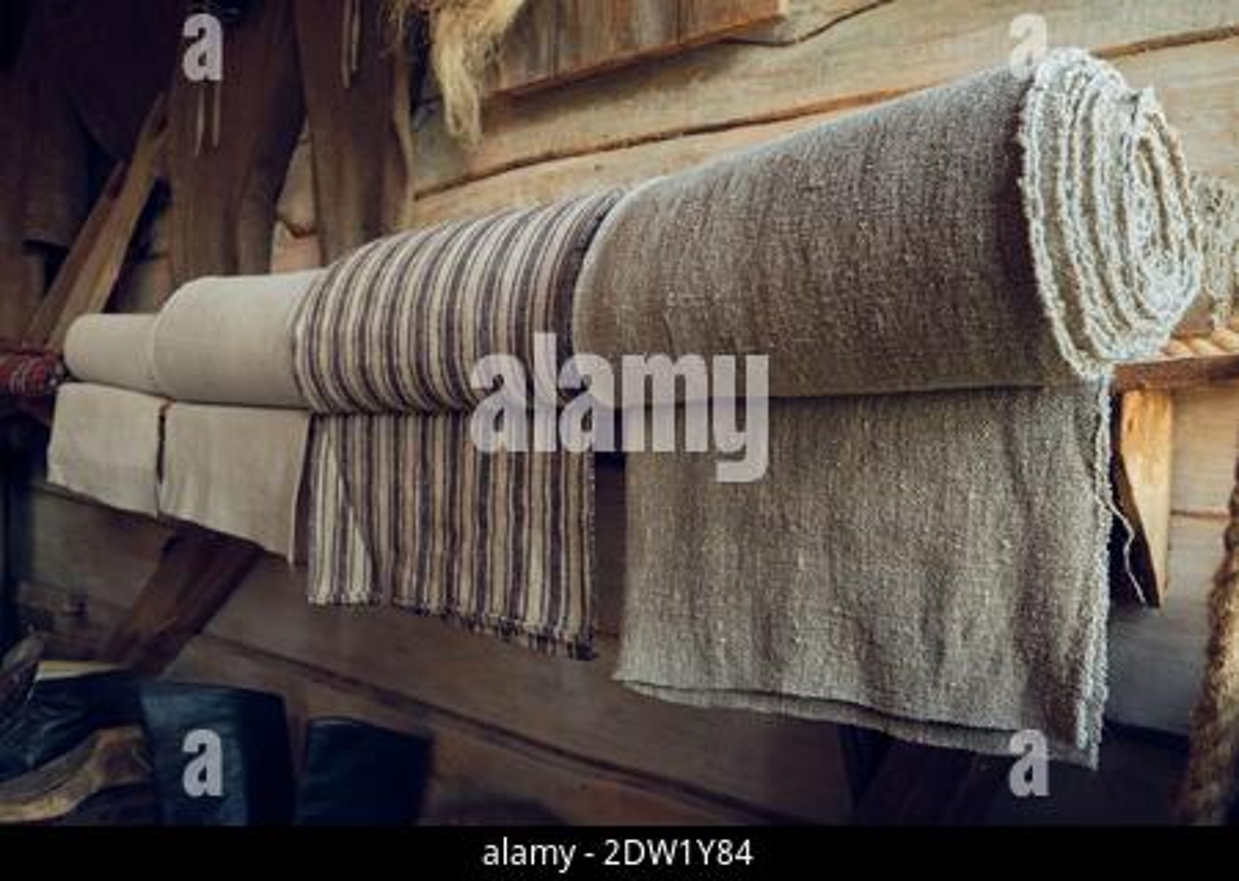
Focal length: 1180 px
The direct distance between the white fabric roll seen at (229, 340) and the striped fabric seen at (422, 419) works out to 1.1 ft.
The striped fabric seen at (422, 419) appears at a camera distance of 3.9 ft.
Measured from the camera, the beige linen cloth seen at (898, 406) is 2.9 ft away.
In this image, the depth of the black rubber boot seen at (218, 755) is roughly 5.8 ft.
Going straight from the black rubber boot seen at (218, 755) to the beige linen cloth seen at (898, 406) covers 4.2 ft.
